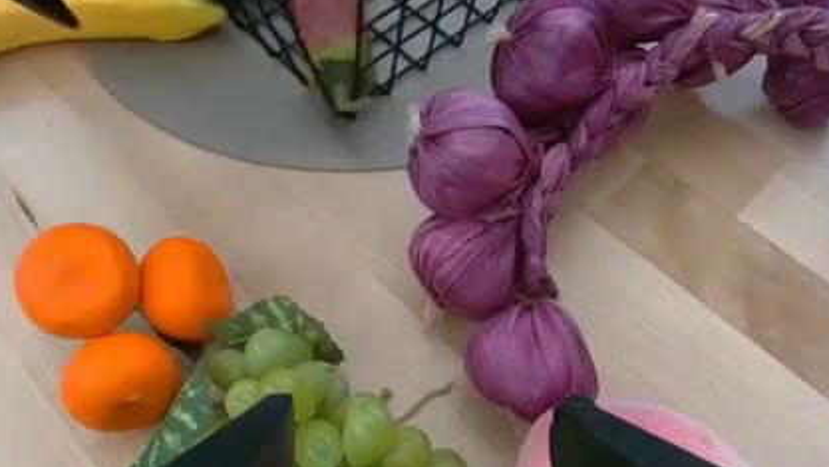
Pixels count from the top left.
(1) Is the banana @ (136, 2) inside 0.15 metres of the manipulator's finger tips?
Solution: Nope
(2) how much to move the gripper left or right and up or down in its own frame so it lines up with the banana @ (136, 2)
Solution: Left 0.137 metres, then up 0.088 metres
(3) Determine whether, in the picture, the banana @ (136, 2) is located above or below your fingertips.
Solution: Above
